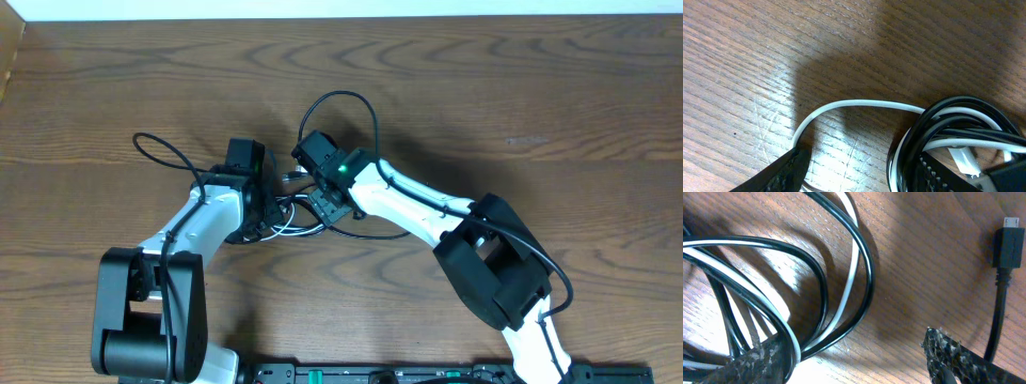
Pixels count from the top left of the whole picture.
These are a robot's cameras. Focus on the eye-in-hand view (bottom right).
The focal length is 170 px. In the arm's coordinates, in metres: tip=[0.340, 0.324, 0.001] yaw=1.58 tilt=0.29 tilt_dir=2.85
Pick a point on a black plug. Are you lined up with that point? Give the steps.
Black plug: at (1009, 245)
Going straight down, the gripper lands at: (851, 341)
Error right in the image ~ 0.084 m
Error up in the image ~ 0.056 m
Image right, in the arm's axes = (cos(yaw), sin(yaw)) = (cos(1.58), sin(1.58)) = (-0.009, 1.000)
Image up, in the arm's axes = (-sin(yaw), cos(yaw)) = (-1.000, -0.009)
Move = error right * image right + error up * image up = 0.084 * (-0.009, 1.000) + 0.056 * (-1.000, -0.009) = (-0.057, 0.083) m
Goal = tip + move = (0.340, 0.324) + (-0.057, 0.083) = (0.283, 0.407) m
Distance to move = sqrt((-0.057)**2 + 0.083**2) = 0.101 m
Lined up (within 0.02 m)? 0.101 >= 0.02, so no
